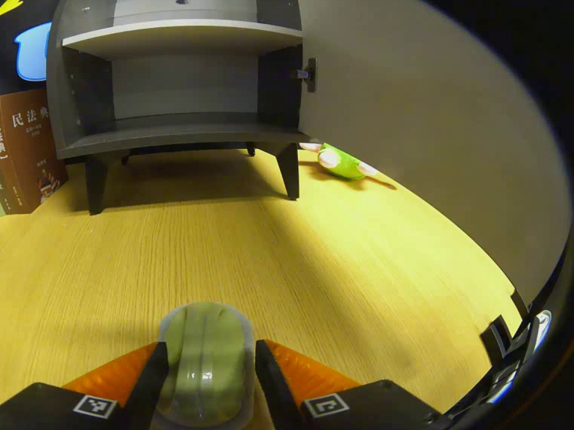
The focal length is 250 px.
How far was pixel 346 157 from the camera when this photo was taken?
500 mm

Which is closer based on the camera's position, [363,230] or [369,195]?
[363,230]

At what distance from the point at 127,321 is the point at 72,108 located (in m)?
0.348

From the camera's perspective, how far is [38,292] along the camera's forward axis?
14.4 cm

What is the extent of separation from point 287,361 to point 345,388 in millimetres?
44

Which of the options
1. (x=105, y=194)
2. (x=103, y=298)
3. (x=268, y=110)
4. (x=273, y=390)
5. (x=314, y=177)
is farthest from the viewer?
(x=314, y=177)

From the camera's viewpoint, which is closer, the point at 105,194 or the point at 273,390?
the point at 273,390

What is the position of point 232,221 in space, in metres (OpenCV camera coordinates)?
(-0.077, 0.011, 0.337)

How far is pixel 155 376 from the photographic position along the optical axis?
86 millimetres

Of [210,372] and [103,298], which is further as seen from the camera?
[103,298]

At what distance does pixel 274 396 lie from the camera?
8.4 cm

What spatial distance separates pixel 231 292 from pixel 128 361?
0.471 feet

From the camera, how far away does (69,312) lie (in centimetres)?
14.3

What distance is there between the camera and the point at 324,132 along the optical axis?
291mm

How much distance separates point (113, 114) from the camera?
0.410 metres

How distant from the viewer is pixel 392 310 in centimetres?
24.3

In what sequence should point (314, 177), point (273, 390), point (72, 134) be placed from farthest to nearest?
point (314, 177) > point (72, 134) > point (273, 390)

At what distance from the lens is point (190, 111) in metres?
0.504

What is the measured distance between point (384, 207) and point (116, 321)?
494 mm

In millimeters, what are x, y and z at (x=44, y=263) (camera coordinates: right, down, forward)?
(-296, 68, 179)

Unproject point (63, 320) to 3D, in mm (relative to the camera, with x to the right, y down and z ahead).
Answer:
(-203, 117, 133)

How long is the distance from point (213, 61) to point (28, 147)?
47.4cm

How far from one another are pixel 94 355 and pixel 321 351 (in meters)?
0.202
